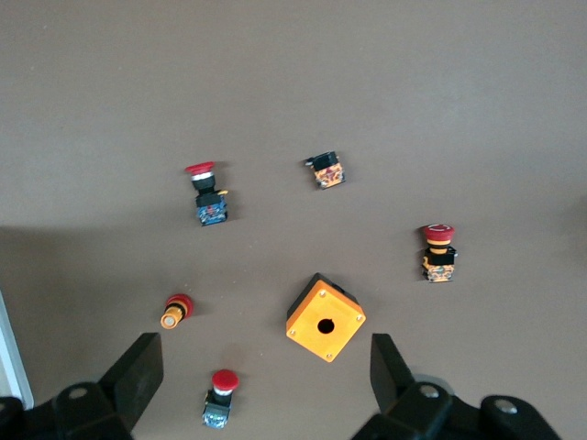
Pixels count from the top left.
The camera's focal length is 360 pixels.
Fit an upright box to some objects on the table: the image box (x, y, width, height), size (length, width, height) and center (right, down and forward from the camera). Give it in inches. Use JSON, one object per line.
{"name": "yellow button box", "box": [286, 273, 80, 89], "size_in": [3.4, 3.2, 2.4], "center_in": [1.5, 4.8, 18.7]}
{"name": "red emergency stop button", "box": [424, 225, 31, 16], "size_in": [1.3, 0.6, 1.3], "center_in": [7.6, 0.6, 18.6]}
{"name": "red emergency stop button", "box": [212, 369, 27, 23], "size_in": [1.4, 0.6, 1.2], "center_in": [-3.9, 9.1, 20.1]}

